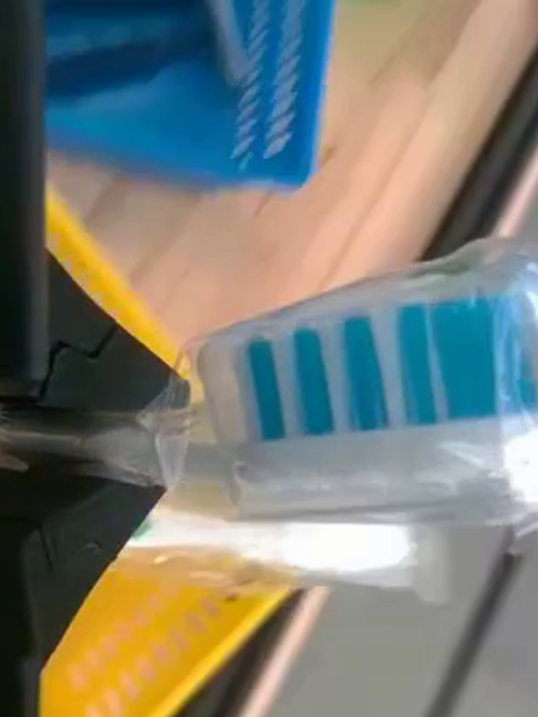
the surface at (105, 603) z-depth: 23 centimeters.
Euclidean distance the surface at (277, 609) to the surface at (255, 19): 24 centimeters.
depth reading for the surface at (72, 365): 6 centimeters.
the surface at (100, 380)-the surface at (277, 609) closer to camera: The surface at (100, 380).
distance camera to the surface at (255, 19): 24 centimeters.
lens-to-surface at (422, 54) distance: 30 centimeters.
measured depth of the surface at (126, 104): 23 centimeters.
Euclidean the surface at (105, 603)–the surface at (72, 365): 19 centimeters.
